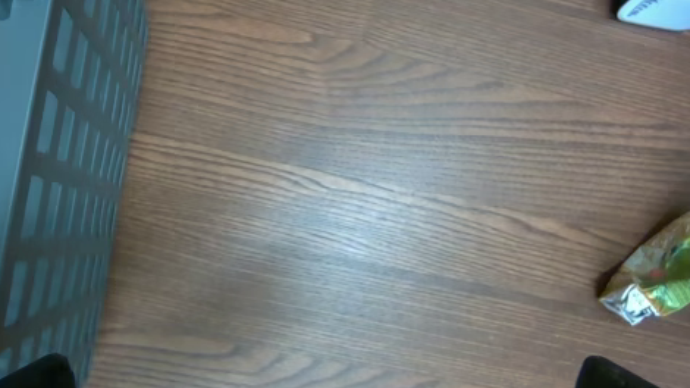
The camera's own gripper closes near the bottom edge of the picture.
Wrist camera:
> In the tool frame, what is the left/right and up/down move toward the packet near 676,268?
right 313 millimetres, down 153 millimetres
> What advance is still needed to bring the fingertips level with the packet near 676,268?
281 millimetres
